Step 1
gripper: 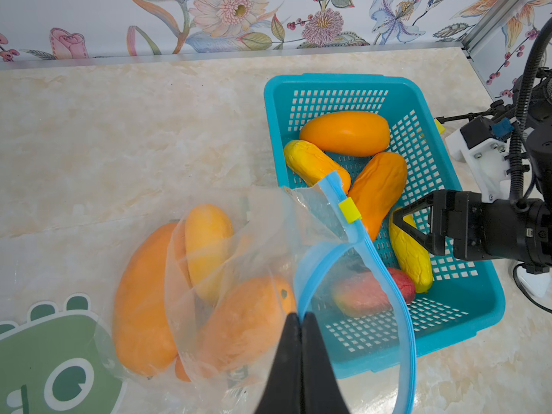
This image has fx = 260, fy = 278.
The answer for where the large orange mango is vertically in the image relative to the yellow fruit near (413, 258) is up.
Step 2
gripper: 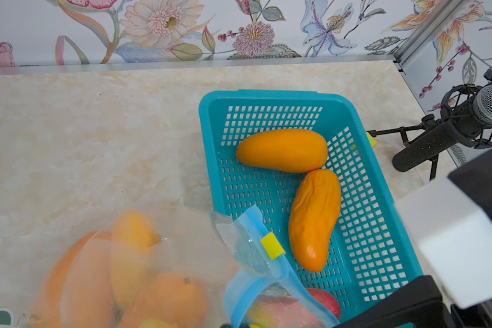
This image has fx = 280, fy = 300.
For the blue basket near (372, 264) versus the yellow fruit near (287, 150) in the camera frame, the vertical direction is down.
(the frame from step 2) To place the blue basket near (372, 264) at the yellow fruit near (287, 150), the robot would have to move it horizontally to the left in the image.
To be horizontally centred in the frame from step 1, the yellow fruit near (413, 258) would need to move left.
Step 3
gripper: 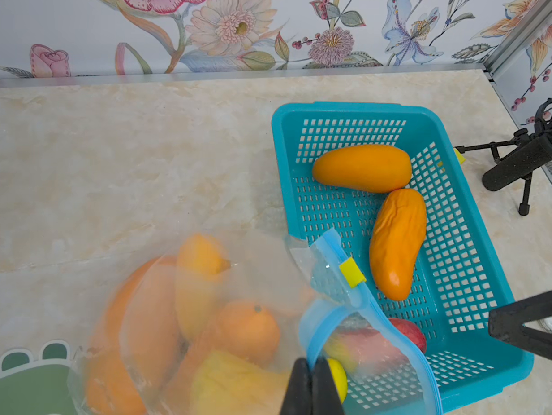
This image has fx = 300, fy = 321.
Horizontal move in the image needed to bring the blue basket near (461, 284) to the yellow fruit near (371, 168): left.
